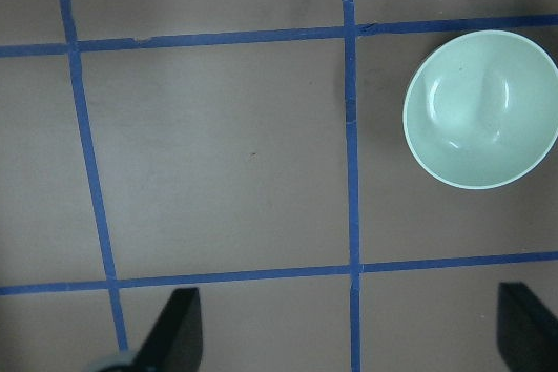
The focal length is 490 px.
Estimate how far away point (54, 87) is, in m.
0.439
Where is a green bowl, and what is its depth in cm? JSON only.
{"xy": [483, 104], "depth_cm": 45.4}
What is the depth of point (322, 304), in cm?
50.8
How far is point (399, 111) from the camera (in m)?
0.458
